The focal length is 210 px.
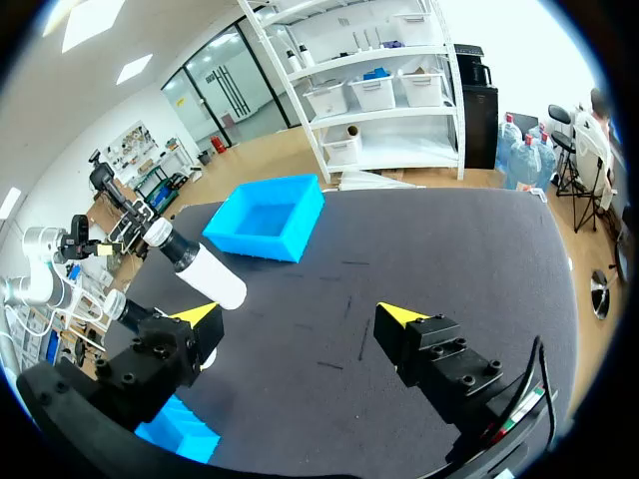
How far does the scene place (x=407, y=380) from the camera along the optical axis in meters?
0.063

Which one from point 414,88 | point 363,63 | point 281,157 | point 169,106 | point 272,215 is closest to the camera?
point 272,215

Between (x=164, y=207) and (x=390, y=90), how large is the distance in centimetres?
395.2

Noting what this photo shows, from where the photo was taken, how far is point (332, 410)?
0.625 feet

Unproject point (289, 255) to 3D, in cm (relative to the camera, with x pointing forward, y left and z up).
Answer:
(35.7, 3.2, -3.8)

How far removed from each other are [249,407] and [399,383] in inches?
8.20

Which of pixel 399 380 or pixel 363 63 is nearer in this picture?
pixel 399 380

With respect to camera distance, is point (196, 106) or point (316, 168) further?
point (196, 106)

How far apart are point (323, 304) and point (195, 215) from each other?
2.017 ft

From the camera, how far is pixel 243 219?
1.709 feet

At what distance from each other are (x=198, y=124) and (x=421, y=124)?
4.434 meters

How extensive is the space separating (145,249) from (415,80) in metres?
3.417

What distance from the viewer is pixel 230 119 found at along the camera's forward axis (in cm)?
359.1

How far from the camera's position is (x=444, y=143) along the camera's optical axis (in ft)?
4.470

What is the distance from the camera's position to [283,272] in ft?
1.213

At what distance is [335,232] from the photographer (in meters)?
0.385

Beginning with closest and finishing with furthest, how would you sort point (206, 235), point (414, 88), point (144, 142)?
point (206, 235) → point (414, 88) → point (144, 142)

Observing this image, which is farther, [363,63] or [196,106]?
[196,106]

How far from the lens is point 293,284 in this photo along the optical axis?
0.345 m

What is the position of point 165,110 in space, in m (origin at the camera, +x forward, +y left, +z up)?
(3.404, 3.270, 2.838)

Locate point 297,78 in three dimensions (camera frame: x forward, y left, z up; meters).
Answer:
(1.183, 0.074, 1.086)

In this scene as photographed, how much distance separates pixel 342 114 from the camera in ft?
4.339

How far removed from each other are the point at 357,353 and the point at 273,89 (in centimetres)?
375.7
